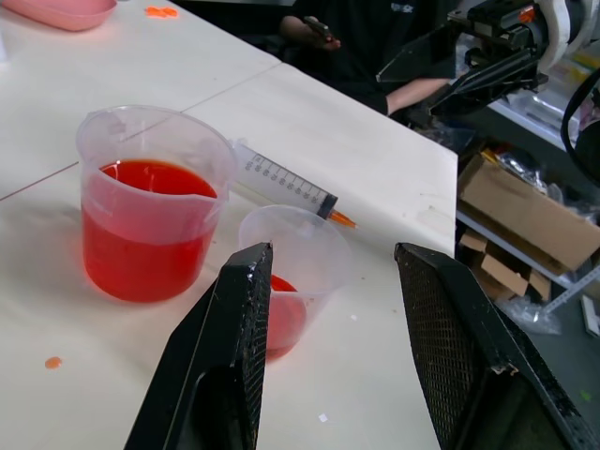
Could you estimate how far point <288, 25> is from the camera in inches?
From where the picture was taken, point <288, 25> is about 48 inches away.
Depth estimate for point <195, 219>, please. Answer in inches.
The camera's distance to point <195, 219> comes out to 9 inches.
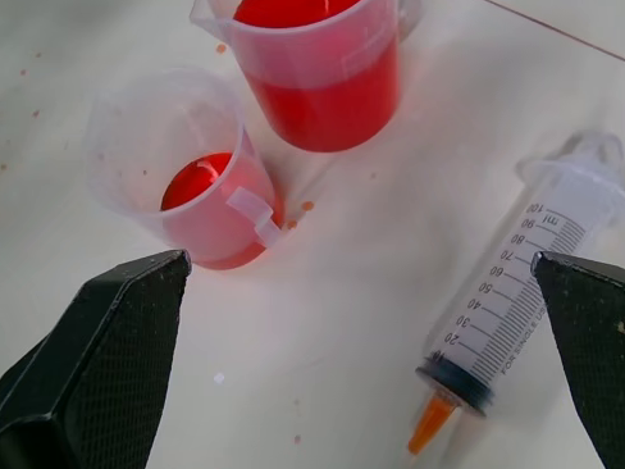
Could you estimate how far point <477, 183> is from the camera in inches?
From where the picture was taken, point <477, 183> is about 11 inches away.
Depth estimate for point <530, 177>, please. Answer in inches.
The camera's distance to point <530, 177> comes out to 11 inches.
